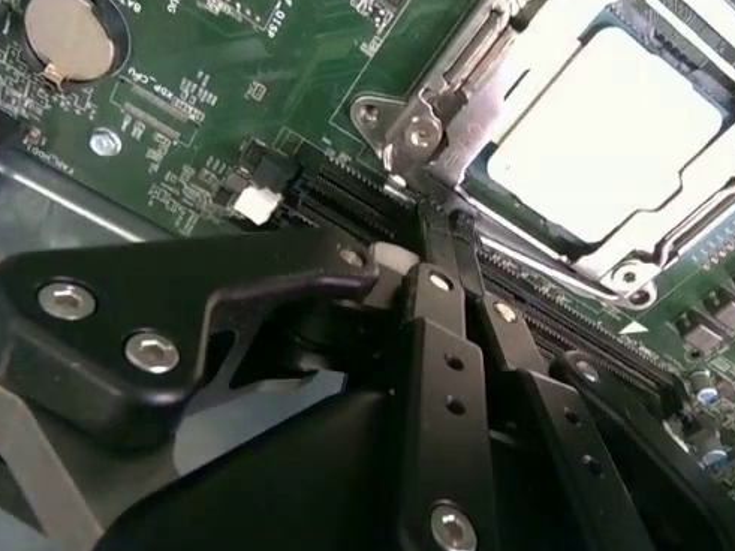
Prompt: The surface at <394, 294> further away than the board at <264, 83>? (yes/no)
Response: No.

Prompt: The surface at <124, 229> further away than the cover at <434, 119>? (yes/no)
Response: Yes.

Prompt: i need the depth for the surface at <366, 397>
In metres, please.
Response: 0.086 metres.

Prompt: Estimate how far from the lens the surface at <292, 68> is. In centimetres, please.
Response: 14.0 centimetres.

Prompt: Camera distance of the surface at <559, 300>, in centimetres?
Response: 17.3 centimetres.

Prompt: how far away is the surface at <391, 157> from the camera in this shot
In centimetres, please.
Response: 14.6 centimetres.

